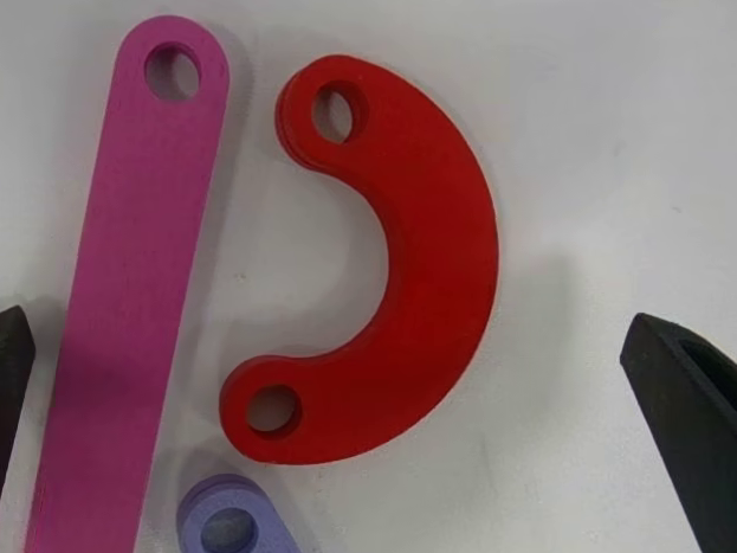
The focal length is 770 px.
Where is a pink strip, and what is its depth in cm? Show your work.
Pixel: (159, 143)
Edges: (54, 388), (161, 410)
Apparent size = sqrt((161 - 54)^2 + (410 - 388)^2) = 109 px
Physical size ≈ 1.8 cm
Distance = focal length * physical size / apparent size = 770 * 1.8 / 109 = 12.7 cm
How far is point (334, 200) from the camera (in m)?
0.14
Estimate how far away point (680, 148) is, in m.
0.15
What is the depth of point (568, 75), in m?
0.14
